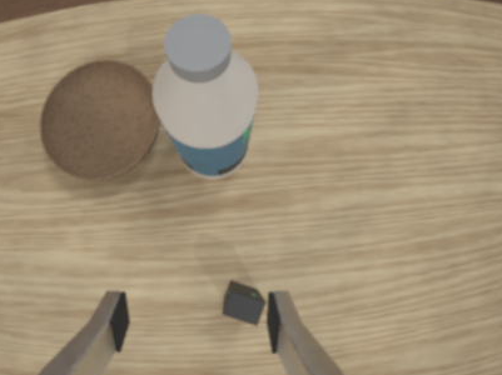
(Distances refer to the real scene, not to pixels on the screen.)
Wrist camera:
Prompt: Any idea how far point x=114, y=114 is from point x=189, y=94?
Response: About 0.19 metres

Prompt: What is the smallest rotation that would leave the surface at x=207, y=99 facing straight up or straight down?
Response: About 64°

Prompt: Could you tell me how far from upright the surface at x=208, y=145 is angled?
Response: About 1°

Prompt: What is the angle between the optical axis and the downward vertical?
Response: About 9°

